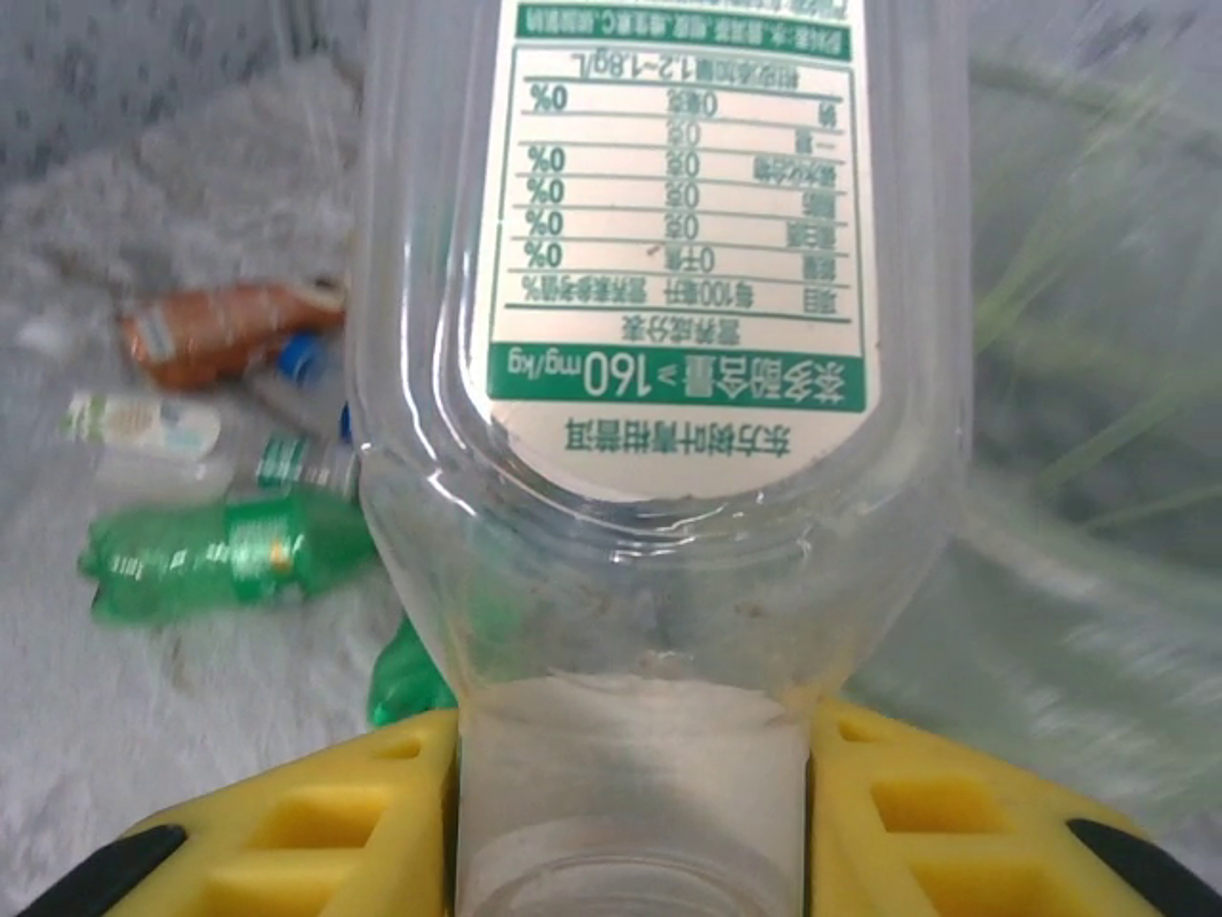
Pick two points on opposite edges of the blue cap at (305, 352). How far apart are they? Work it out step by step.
Actual span ≈ 3.3 cm
Edges: (290, 378), (316, 335)
Apparent span = √((316 - 290)² + (378 - 335)²) = 50 px
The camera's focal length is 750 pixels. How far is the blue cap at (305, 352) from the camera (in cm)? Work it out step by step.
Distance from the camera = focal length × actual span / apparent span = 750 × 3.3 / 50 = 49.5 cm
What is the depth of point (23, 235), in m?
0.554
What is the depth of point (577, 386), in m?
0.072
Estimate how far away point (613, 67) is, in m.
0.077
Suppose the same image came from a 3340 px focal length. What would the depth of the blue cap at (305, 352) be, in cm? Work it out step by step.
Distance from the camera = focal length × actual span / apparent span = 3340 × 3.3 / 50 = 220.4 cm
